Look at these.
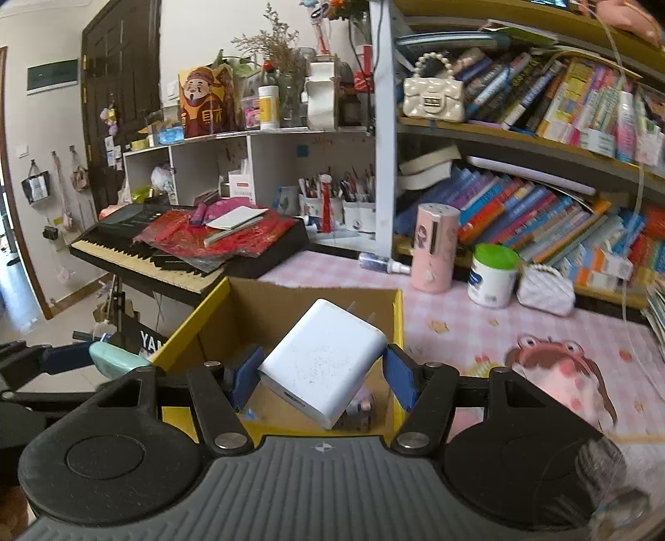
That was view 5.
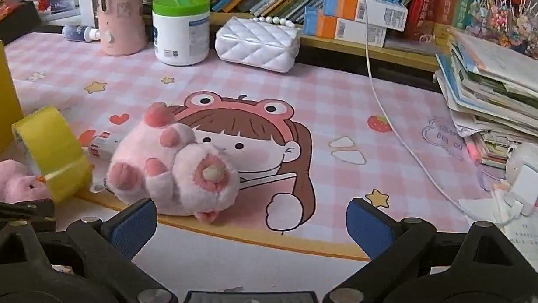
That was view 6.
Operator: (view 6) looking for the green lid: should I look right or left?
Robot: left
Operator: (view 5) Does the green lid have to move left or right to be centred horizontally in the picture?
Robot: left
